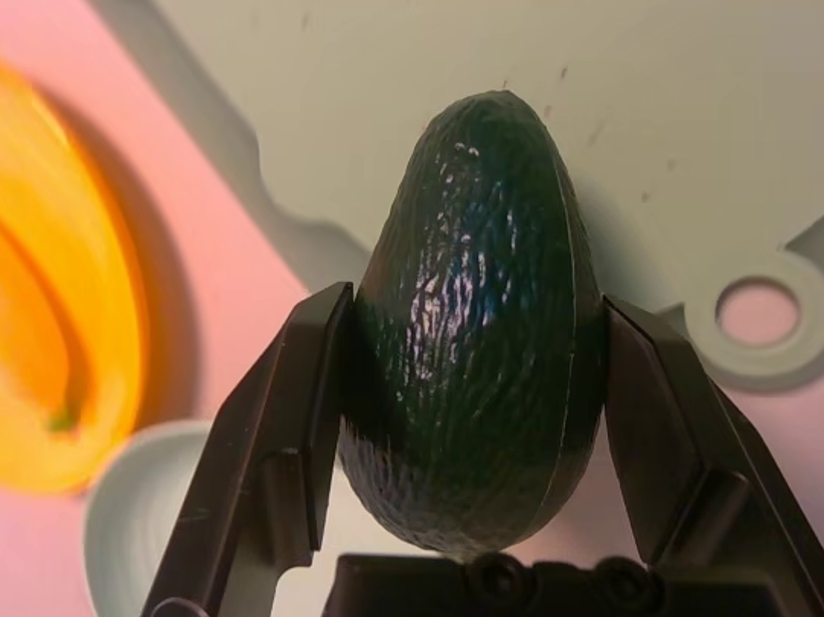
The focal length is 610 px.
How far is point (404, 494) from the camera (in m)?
0.107
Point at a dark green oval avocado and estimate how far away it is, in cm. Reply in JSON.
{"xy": [474, 396], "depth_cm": 9.8}
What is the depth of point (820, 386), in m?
0.154
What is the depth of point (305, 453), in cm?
8.2
